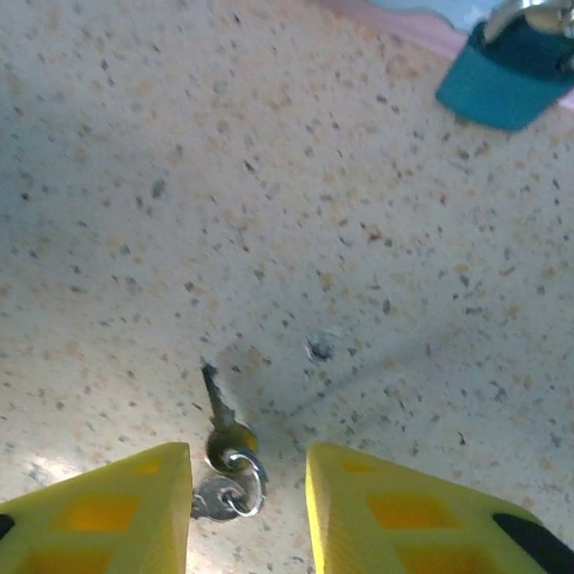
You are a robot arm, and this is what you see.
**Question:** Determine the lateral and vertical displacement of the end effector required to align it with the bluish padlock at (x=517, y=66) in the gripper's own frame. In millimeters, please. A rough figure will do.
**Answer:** Shift it 57 millimetres to the right and 72 millimetres up.

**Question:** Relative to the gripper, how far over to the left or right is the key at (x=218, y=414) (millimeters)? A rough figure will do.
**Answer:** From here, 8 millimetres to the left.

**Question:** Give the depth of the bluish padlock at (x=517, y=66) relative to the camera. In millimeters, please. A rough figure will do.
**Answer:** I'd estimate 99 millimetres.

